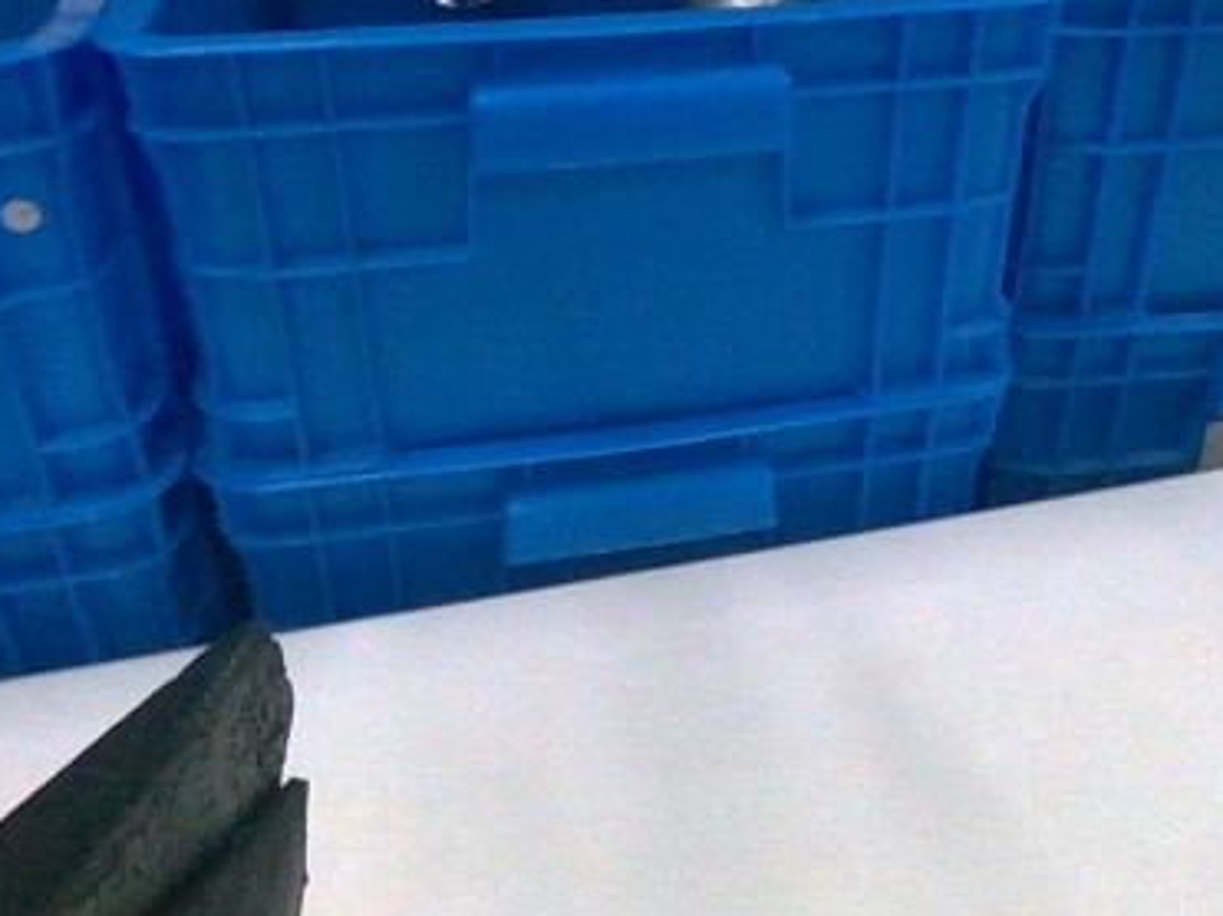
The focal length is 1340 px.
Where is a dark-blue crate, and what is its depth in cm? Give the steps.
Position in the image: (598, 209)
Edges: (155, 171), (1047, 48)
Apparent span = √((1047 - 155)² + (171 - 48)²) = 900 px
Real span ≈ 29.6 cm
Depth = focal length · real span / apparent span = 1340 · 29.6 / 900 = 44.1 cm
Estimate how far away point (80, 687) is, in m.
0.450
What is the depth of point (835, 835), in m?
0.404
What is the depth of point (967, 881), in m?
0.390
